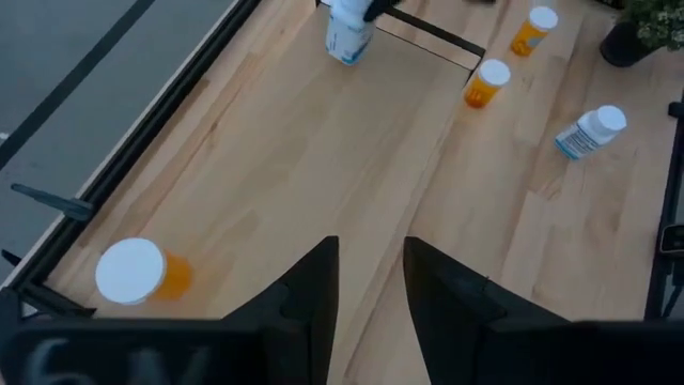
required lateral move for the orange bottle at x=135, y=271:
Left
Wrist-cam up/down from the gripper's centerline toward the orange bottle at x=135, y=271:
Down
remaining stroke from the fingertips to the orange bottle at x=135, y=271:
4 inches
